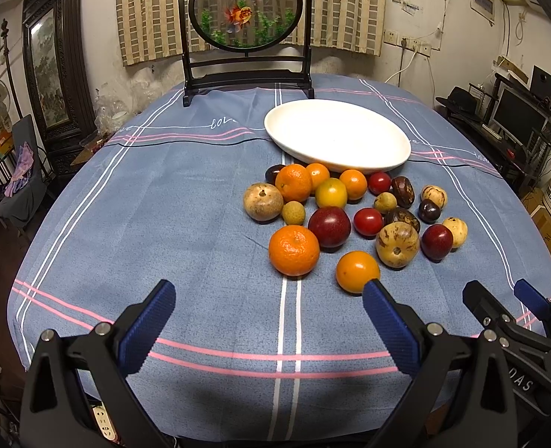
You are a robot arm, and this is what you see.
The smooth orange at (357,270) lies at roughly 179 mm from the camera.
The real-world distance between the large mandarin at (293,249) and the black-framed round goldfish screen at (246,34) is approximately 593 mm.
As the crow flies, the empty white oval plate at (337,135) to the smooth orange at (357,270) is 284 mm.
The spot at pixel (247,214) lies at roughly 258 mm from the camera.
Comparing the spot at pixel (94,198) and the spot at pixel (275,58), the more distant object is the spot at pixel (275,58).
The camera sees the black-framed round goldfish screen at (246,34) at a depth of 453 mm.
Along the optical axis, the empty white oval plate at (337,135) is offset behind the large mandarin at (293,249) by 191 mm.
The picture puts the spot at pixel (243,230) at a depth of 242 mm.
